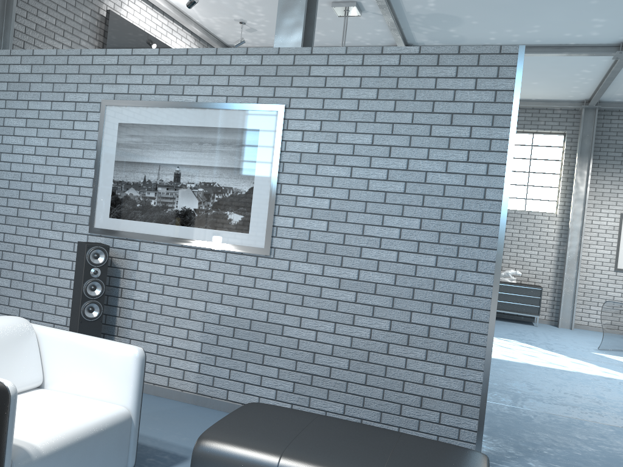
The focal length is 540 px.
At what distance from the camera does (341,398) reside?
3.44 meters

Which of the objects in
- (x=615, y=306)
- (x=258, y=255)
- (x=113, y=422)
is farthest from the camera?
(x=615, y=306)

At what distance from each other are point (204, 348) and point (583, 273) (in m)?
8.07

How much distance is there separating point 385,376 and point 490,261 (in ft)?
3.11

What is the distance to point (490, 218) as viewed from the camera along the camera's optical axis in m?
3.18

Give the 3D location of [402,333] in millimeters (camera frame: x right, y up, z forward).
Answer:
(561, -617, 3327)

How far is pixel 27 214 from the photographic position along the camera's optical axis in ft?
14.1

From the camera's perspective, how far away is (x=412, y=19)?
21.9 feet

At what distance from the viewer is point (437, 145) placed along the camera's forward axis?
328 cm

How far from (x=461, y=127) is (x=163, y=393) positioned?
2706 millimetres

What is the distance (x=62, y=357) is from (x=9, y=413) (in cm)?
84

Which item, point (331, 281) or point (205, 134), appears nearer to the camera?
point (331, 281)

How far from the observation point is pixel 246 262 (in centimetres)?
367

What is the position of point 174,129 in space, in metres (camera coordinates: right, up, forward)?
(-0.98, 0.75, 3.86)

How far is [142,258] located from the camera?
3.94m

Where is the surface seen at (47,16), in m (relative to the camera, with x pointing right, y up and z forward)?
(-2.65, 2.18, 5.41)

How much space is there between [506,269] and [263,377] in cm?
751

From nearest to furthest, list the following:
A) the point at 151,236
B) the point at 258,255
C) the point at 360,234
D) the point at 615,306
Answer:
the point at 360,234, the point at 258,255, the point at 151,236, the point at 615,306

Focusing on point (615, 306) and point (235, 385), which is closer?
point (235, 385)

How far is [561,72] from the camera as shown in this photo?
8.05 metres

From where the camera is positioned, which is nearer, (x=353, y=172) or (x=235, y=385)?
(x=353, y=172)

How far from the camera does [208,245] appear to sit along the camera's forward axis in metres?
3.74

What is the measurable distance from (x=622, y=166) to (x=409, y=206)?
25.7 feet
